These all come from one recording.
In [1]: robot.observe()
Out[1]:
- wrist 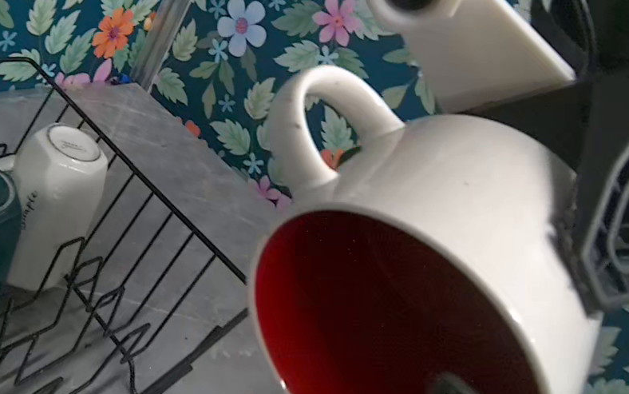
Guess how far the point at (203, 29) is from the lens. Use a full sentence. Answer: Relative to the camera, the point at (203, 29) sits at a depth of 86.6 cm.
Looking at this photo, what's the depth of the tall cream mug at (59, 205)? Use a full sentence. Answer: The tall cream mug at (59, 205) appears at a camera distance of 38.0 cm.
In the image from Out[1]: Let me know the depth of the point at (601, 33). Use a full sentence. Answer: The estimated depth of the point at (601, 33) from the camera is 27.7 cm.
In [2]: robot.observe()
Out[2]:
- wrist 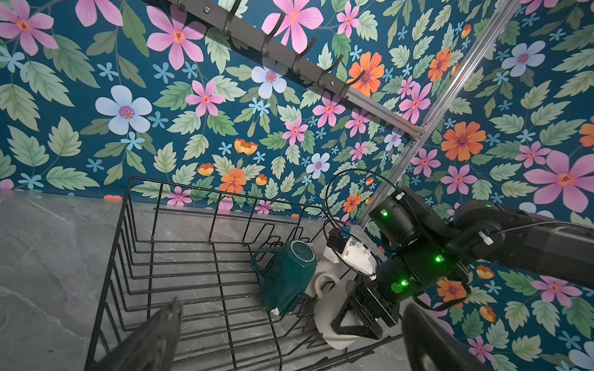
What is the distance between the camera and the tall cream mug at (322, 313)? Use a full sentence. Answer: In this image, the depth of the tall cream mug at (322, 313) is roughly 40.2 cm.
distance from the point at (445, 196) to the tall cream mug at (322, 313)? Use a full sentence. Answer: The vector from the point at (445, 196) to the tall cream mug at (322, 313) has a length of 59.7 cm.
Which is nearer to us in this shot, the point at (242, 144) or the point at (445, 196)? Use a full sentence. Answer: When the point at (242, 144) and the point at (445, 196) are compared by distance to the camera, the closer is the point at (242, 144).
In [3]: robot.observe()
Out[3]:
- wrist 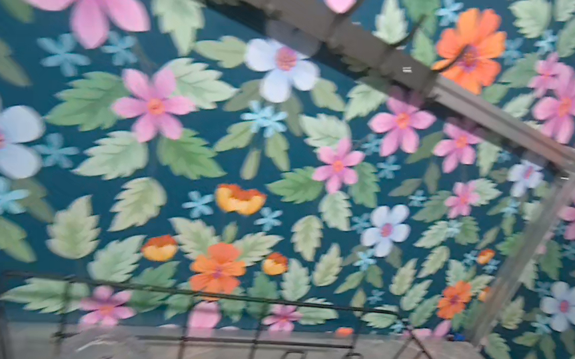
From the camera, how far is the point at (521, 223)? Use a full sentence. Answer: The estimated depth of the point at (521, 223) from the camera is 82.6 cm.
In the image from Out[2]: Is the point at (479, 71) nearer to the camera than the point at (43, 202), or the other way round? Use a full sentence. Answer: The point at (43, 202) and the point at (479, 71) differ in depth, and the closer of them is the point at (43, 202).
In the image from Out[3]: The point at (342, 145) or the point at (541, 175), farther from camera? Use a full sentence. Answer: Between the point at (342, 145) and the point at (541, 175), the greater distance from the camera belongs to the point at (541, 175).
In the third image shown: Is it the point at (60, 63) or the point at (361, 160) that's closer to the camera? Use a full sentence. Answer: Checking the point at (60, 63) against the point at (361, 160), the one with less depth is the point at (60, 63).
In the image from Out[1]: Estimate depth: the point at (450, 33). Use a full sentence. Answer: The point at (450, 33) lies at roughly 23.3 cm from the camera.
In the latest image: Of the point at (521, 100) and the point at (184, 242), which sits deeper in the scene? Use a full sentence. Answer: When the point at (521, 100) and the point at (184, 242) are compared by camera distance, the farther is the point at (521, 100).
